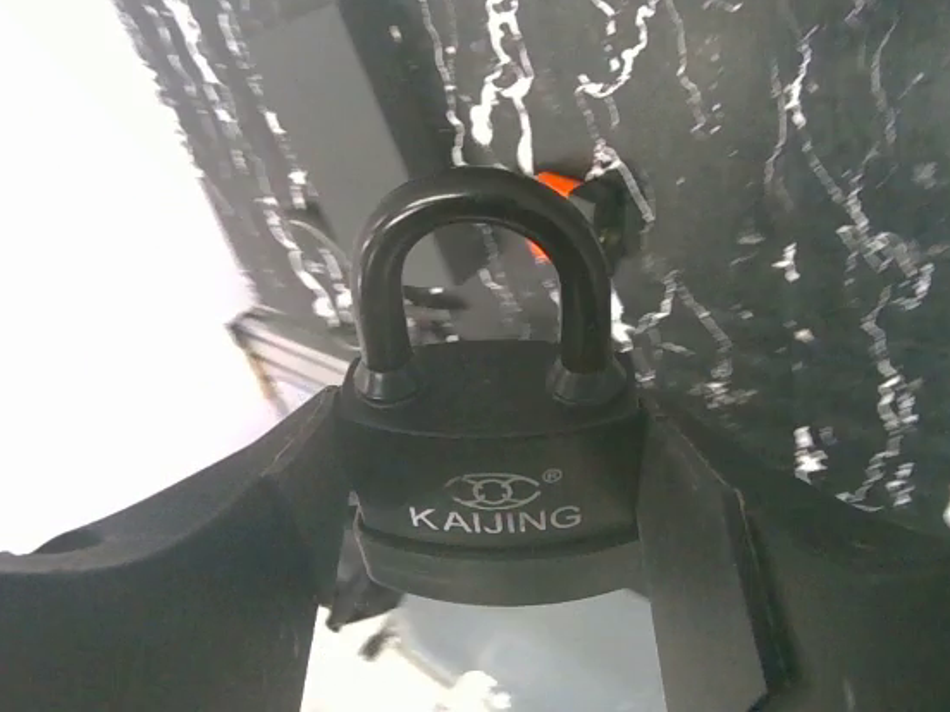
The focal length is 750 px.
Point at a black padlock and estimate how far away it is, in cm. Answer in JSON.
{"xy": [491, 427], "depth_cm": 13.1}
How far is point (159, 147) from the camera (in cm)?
64.5
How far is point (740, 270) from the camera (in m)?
0.314
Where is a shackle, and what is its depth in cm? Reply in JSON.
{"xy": [465, 195], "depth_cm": 11.7}
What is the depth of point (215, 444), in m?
0.759
